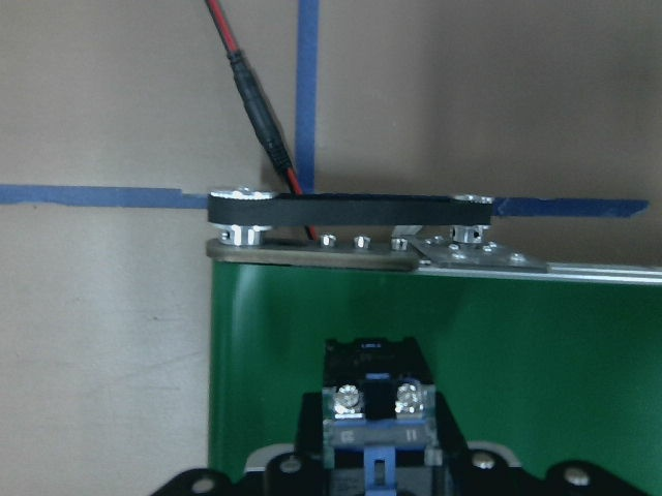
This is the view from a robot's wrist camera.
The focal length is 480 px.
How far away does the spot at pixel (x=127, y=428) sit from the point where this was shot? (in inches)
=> 10.5 in.
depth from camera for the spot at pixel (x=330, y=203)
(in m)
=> That's 0.187 m.
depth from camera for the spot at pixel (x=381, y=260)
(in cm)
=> About 18.3 cm.
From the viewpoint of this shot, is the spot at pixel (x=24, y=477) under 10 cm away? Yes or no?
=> No.
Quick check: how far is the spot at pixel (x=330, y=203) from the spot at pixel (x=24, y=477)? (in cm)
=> Somewhere around 24.3 cm.
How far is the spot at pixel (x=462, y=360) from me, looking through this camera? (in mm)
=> Maybe 195 mm.
